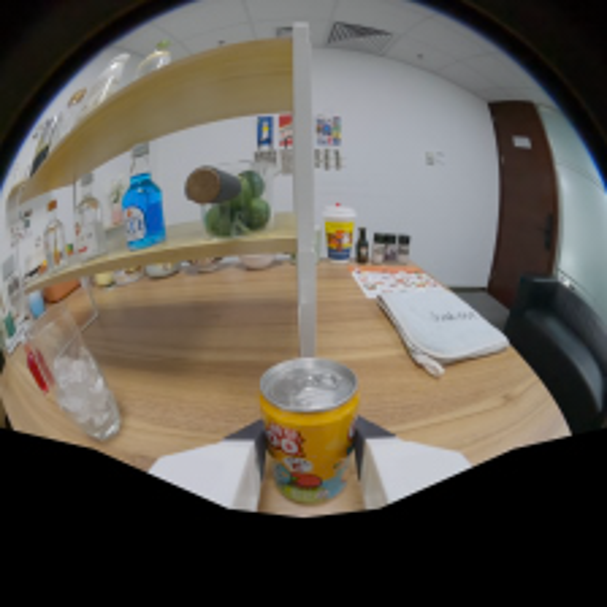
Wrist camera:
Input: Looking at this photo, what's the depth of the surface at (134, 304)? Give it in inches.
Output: 16.9 inches or so.
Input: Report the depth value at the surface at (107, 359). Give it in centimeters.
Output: It's about 26.3 centimeters away.
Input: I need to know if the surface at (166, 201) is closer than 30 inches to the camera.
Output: no
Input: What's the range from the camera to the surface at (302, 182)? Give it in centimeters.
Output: I'd say 13.2 centimeters.
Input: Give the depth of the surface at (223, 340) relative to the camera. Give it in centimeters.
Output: 32.0 centimeters from the camera.
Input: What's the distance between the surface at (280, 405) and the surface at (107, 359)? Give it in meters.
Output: That's roughly 0.344 meters.
